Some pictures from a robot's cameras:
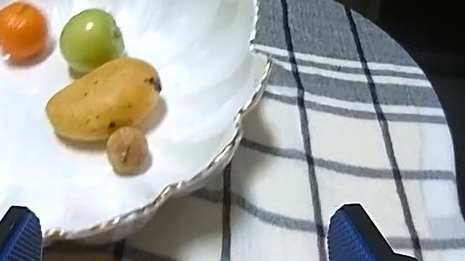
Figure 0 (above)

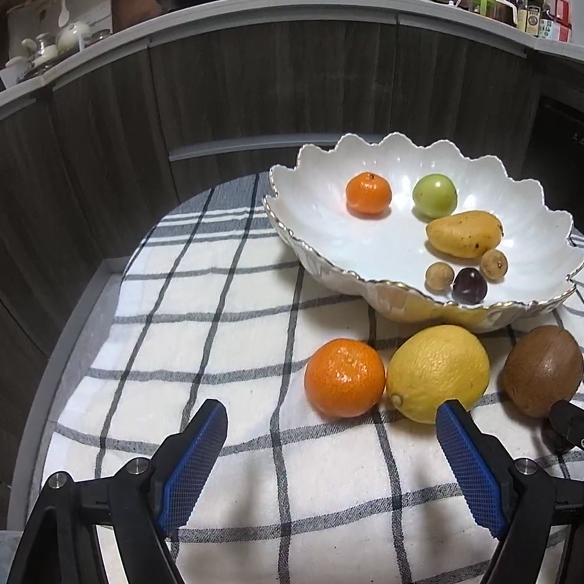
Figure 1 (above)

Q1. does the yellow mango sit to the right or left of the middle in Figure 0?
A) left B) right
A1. A

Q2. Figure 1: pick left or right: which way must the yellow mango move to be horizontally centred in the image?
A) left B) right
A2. A

